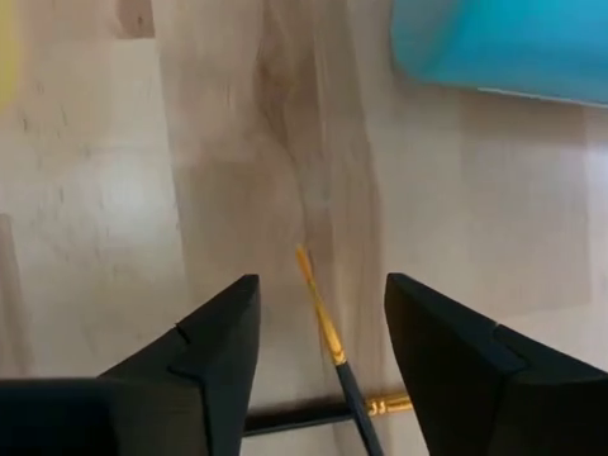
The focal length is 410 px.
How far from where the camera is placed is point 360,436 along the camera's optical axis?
0.129m

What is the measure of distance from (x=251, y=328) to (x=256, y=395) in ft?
0.138

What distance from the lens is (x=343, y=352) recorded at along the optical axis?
0.126 m

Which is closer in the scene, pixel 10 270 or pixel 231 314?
pixel 231 314

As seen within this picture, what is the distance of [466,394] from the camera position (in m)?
0.071

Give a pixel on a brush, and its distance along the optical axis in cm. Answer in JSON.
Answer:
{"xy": [332, 341], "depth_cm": 12.4}

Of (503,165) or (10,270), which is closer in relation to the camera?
(10,270)

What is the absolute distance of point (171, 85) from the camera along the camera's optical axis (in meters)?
0.113

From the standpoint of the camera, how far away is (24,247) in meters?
0.108

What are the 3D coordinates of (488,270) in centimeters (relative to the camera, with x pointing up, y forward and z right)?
(-1.4, 13.3, 5.9)

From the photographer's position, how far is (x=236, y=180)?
0.385ft

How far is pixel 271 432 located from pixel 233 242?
58 mm

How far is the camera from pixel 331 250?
0.406 feet

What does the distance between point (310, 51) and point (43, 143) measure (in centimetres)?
7.8

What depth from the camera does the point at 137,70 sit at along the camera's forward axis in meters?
0.111

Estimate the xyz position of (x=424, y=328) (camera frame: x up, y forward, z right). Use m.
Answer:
(-0.021, 0.086, 0.025)

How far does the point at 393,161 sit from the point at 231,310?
0.070m

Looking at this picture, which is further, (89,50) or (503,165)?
(503,165)
